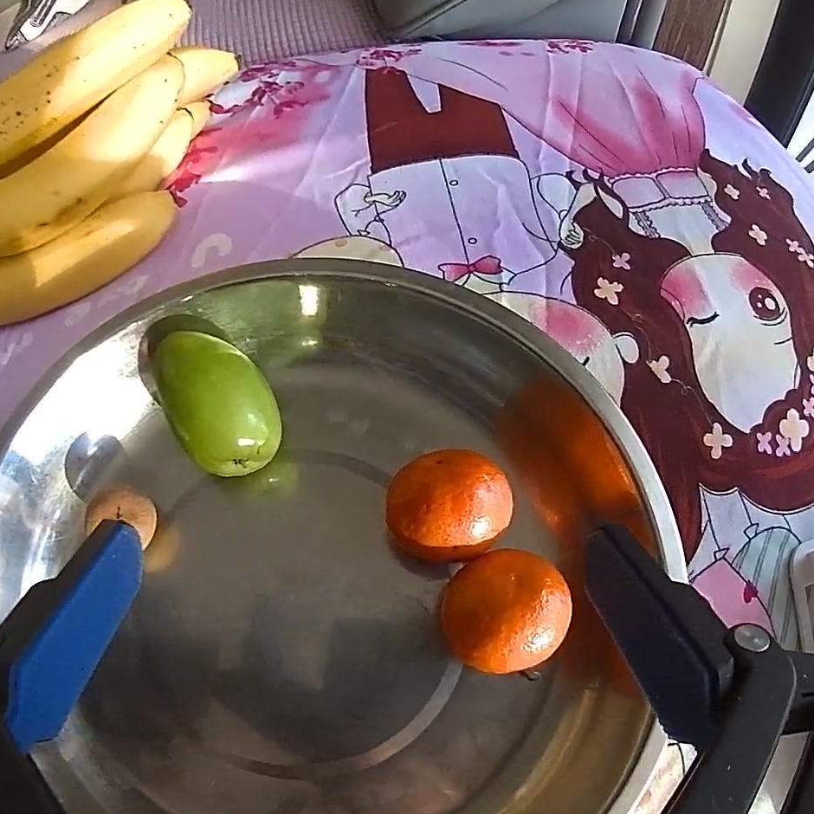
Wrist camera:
Width of the green fruit at <219, 410> greater than 68 millimetres? (yes/no)
No.

Find the distance between the steel bowl at <313, 276> and the green fruit at <219, 410>. Use mm. Answer in a sentence.
Taking depth into account, the steel bowl at <313, 276> and the green fruit at <219, 410> are 58 millimetres apart.

depth of the green fruit at <219, 410>
Use mm. Answer in a sentence.
The distance between the lens and the green fruit at <219, 410> is 164 millimetres.

The steel bowl at <313, 276> — depth? Use mm. Answer in a sentence.
The range from the camera to the steel bowl at <313, 276> is 187 millimetres.

